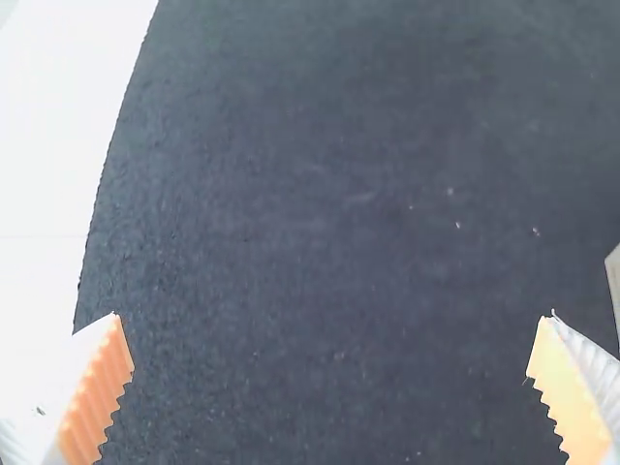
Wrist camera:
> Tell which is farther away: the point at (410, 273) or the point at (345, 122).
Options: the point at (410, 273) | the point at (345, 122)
the point at (345, 122)
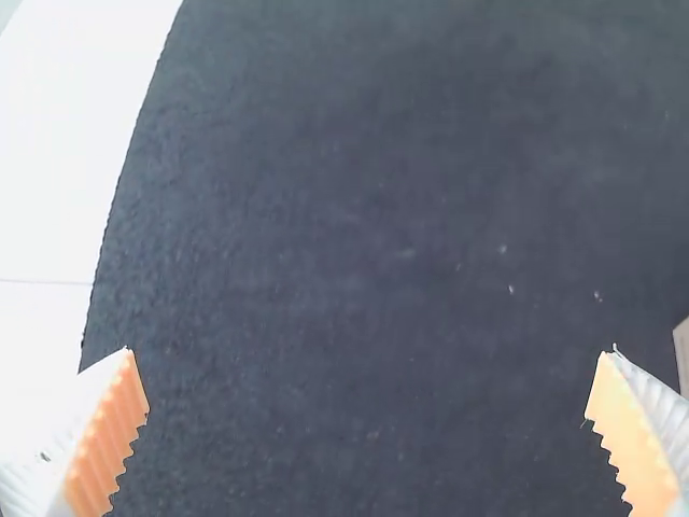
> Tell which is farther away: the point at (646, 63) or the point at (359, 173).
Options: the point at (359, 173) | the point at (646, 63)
the point at (646, 63)
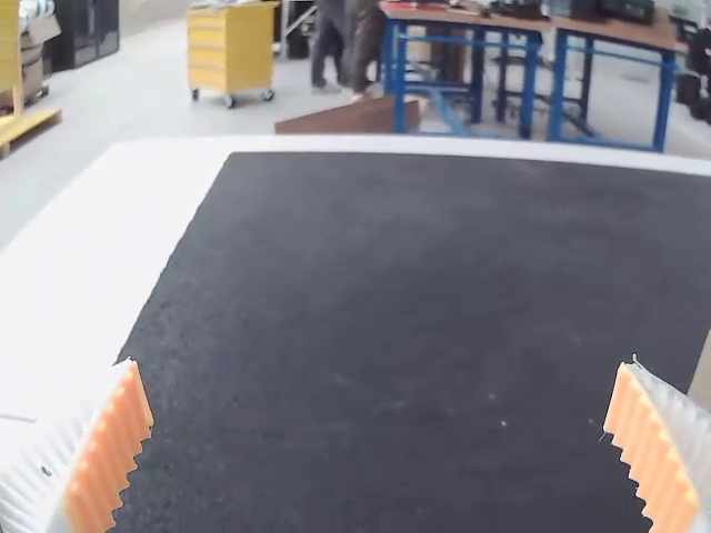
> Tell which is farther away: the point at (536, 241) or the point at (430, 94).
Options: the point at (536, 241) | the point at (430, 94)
the point at (430, 94)
